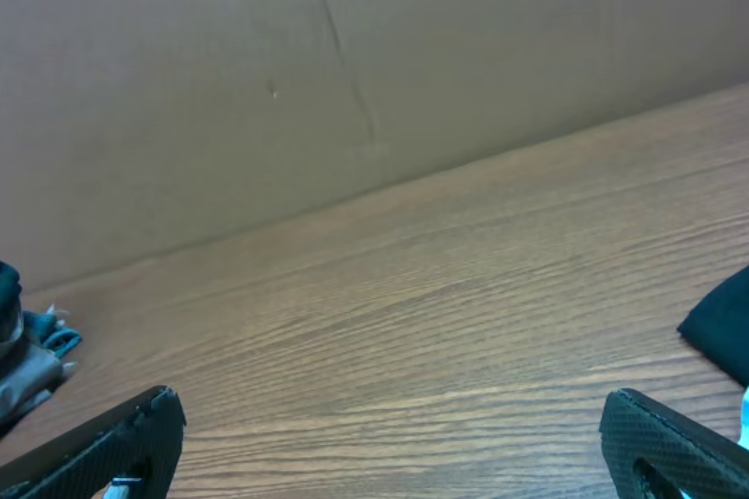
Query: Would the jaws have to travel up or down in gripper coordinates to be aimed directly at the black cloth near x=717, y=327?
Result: Down
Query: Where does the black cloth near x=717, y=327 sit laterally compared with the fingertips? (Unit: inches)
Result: Right by 7.6 inches
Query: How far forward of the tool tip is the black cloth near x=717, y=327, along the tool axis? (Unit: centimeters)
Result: 15.0 centimeters
